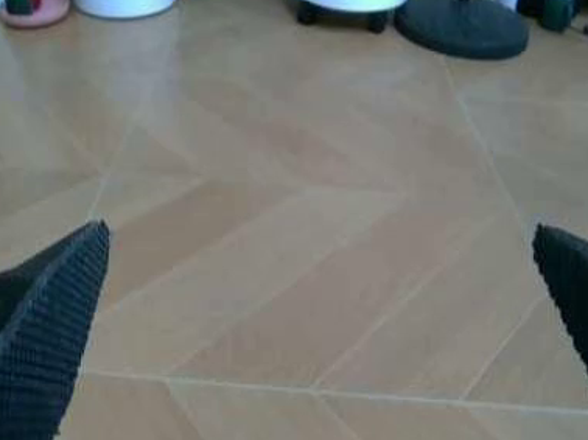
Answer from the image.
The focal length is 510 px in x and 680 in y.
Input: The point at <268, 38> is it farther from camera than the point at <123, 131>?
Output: Yes.
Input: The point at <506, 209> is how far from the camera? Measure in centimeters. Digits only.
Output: 103.2
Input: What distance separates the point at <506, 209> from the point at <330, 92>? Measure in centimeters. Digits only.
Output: 50.9
